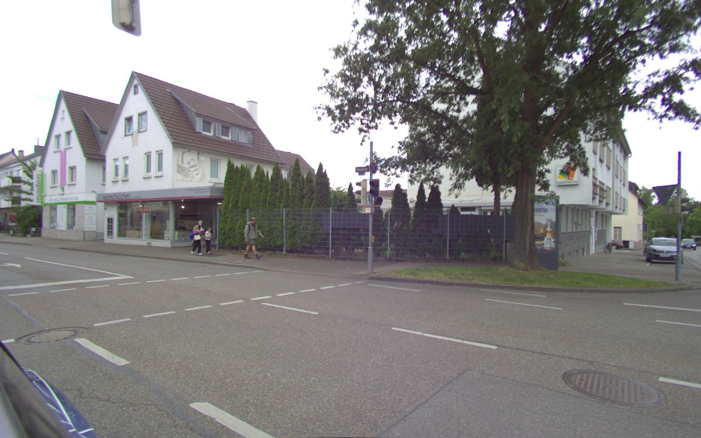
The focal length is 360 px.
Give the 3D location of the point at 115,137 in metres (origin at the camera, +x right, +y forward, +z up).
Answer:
(-16.67, 26.50, 5.71)

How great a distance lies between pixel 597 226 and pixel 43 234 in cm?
5145

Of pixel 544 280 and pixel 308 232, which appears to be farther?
pixel 308 232

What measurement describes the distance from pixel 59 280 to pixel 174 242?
40.3 feet

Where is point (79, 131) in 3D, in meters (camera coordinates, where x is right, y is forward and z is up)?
(-22.14, 30.38, 6.95)

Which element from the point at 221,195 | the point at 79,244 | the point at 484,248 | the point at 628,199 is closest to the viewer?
the point at 484,248

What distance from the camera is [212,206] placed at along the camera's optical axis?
28.1 metres

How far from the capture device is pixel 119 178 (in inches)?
1030

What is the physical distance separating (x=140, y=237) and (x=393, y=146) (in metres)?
19.2

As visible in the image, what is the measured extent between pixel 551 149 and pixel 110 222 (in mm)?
28272

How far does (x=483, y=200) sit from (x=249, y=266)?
15.9 m

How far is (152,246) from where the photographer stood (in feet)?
76.3

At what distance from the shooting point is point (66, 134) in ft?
105

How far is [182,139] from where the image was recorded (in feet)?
74.6

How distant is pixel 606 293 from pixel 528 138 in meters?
4.52

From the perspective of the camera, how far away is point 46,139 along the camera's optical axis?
33.7m

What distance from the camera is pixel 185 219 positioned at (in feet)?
93.5

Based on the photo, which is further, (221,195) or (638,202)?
(638,202)

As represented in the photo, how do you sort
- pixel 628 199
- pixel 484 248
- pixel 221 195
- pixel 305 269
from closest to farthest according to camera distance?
1. pixel 305 269
2. pixel 484 248
3. pixel 221 195
4. pixel 628 199

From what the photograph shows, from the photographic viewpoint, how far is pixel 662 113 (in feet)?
35.5

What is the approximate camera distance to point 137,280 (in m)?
10.2

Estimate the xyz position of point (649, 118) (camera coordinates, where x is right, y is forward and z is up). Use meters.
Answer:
(9.07, 10.84, 2.87)

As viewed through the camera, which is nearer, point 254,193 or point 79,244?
point 254,193
